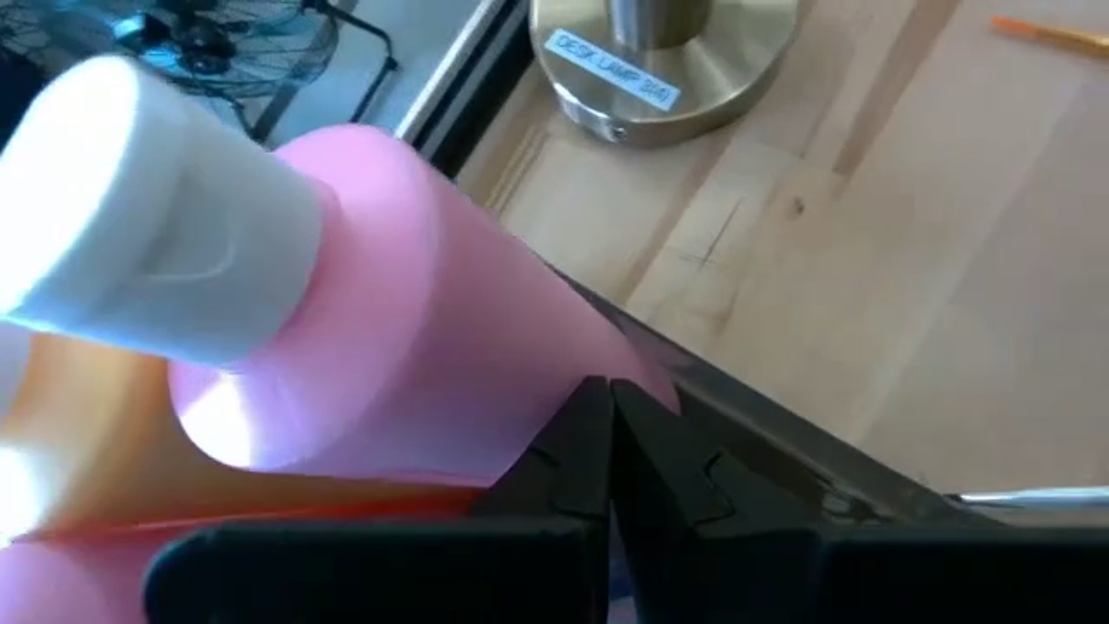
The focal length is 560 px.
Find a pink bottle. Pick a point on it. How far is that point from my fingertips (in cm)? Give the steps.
Where the fingertips would meet: pixel (610, 414), depth ≈ 11.0 cm
Pink bottle: pixel (383, 345), depth ≈ 7.0 cm
Forward = object depth − fingertip depth = 7.0 − 11.0 = -4.0 cm
Right of the fingertips ≈ -3.2 cm
Down from the fingertips ≈ -1.5 cm
Total distance = √(forward² + right² + down²) = √((-4.0)² + (-3.2)² + (-1.5)²) = 5.3 cm
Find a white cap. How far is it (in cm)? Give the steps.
Pixel: (163, 222)
Opposite edges: (128, 347), (182, 96)
Apparent span = √((182 − 128)² + (347 − 96)²) = 257 px
Physical span ≈ 2.8 cm
Distance = focal length × physical span / apparent span = 560 × 2.8 / 257 = 6.1 cm
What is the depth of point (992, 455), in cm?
15.9
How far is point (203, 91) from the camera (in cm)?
131.8
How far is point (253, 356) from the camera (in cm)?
7.1
